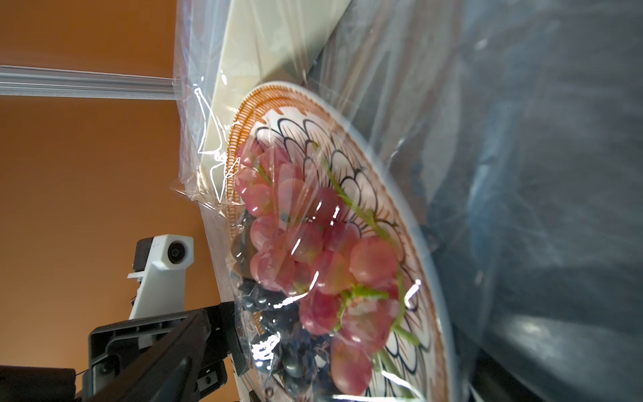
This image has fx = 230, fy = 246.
Q1. If the gripper were to line up with the plate near (284, 115), would it shift left or right? Reply in plain English.
A1. Left, that's it.

Q2. How far must I push the gripper forward so the fingertips line up with the plate near (284, 115)? Reply in plain English.
A2. The plate near (284, 115): 0.063 meters.

Q3. You're looking through the wrist camera. How would you move to aim straight at the plastic wrap near (315, 283)? Reply in plain English.
A3. Move the gripper 0.000 meters to the left and 0.008 meters up.

Q4. Which way, up or down in the wrist camera picture, should the jaws move so they point straight at the plate near (284, 115)? Reply in plain English.
A4. Head up to aim at the plate near (284, 115).

